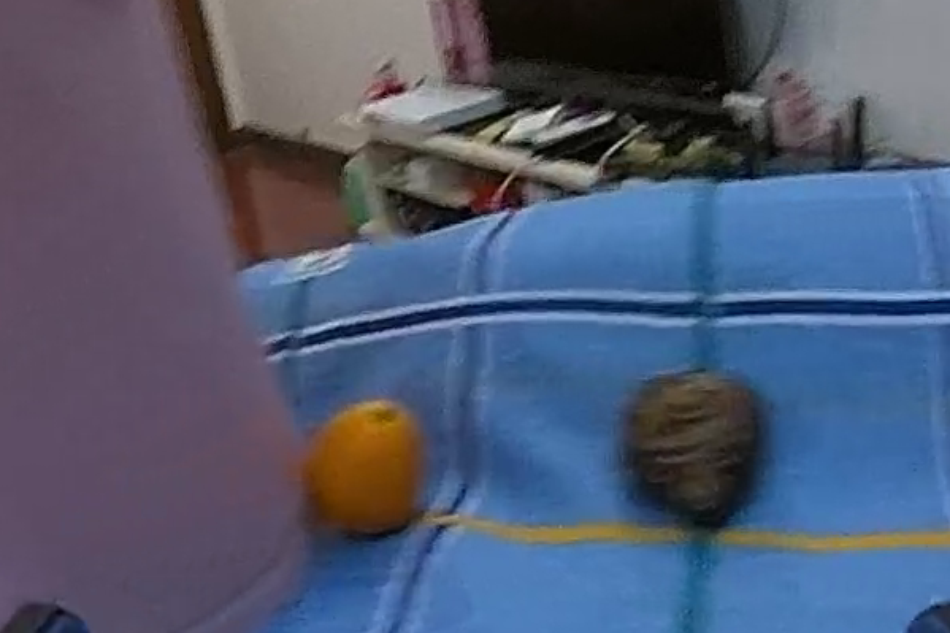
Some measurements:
Would pushing the dark round fruit at [693, 449] to the left, as seen from the camera, move it toward the small orange at [365, 465]?
yes
Which sideways nudge to the dark round fruit at [693, 449] is the risky one with the small orange at [365, 465] nearby, right or left from the camera's view?
left
